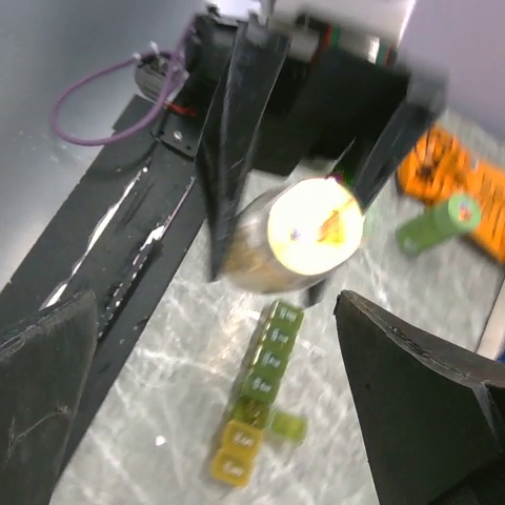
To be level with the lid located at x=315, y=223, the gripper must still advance 3.6 cm.
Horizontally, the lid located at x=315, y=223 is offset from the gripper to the right.
